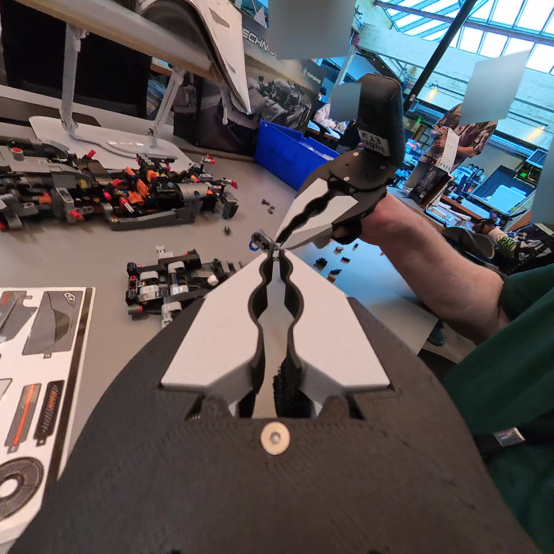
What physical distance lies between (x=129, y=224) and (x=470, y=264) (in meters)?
0.474

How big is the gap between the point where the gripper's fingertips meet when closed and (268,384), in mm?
116

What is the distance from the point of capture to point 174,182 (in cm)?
32.9

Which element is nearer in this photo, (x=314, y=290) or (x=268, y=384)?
(x=314, y=290)

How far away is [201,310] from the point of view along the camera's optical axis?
3.49 inches

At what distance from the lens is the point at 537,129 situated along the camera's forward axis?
472.0 centimetres

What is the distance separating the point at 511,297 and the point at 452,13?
7.441 metres

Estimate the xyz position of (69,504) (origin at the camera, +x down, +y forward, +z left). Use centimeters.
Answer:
(4.3, 4.4, 3.9)

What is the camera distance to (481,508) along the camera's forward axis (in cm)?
4.3

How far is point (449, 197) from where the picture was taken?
8.002 feet

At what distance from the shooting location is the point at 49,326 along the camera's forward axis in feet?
0.541

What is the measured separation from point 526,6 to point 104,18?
24.007ft

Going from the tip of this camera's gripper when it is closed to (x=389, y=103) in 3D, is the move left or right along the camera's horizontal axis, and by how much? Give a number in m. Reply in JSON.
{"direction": "right", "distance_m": 0.099}

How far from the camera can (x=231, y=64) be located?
42.3cm

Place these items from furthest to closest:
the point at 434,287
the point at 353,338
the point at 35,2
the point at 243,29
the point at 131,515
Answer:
1. the point at 243,29
2. the point at 434,287
3. the point at 35,2
4. the point at 353,338
5. the point at 131,515

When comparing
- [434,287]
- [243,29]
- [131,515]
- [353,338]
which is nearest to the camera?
[131,515]

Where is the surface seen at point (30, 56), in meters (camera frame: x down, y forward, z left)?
(-0.738, 0.779, 0.827)

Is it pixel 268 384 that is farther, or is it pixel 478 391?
pixel 478 391

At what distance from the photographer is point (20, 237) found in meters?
0.208

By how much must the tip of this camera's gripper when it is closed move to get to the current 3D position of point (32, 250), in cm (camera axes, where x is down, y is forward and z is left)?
(-0.7, 5.1, 21.4)

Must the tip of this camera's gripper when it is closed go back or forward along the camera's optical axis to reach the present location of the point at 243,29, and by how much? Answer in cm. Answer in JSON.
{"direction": "forward", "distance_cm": 33.8}

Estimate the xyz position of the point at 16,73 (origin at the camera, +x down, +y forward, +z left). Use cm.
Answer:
(-68.0, 77.7, 87.1)

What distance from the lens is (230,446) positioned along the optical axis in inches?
1.88

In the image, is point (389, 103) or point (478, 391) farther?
point (478, 391)

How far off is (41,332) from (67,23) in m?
0.355

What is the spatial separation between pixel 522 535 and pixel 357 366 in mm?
38

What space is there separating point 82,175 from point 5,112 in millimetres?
297
